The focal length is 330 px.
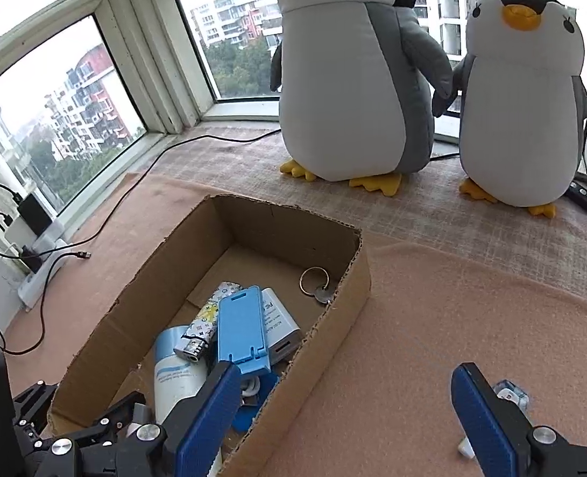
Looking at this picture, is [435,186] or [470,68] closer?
[470,68]

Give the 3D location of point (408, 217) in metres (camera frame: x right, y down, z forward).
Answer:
(0.110, -0.022, 0.309)

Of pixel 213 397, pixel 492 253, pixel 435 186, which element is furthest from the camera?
pixel 435 186

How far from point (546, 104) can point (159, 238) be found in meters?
0.44

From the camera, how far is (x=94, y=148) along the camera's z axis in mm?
567

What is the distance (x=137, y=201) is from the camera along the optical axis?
498 mm

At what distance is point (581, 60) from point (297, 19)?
25.3 centimetres

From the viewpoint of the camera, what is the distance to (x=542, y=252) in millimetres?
236

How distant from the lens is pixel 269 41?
1.576ft

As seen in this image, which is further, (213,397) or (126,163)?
(126,163)

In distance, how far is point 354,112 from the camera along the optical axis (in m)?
0.30

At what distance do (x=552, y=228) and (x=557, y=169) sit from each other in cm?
6.2

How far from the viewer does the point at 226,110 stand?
0.61 metres

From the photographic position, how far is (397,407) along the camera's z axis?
0.19 m

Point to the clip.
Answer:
(508, 397)

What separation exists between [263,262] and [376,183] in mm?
146

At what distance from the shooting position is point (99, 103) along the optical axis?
0.55m

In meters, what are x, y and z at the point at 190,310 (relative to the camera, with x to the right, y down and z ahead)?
(-0.099, 0.065, 0.300)
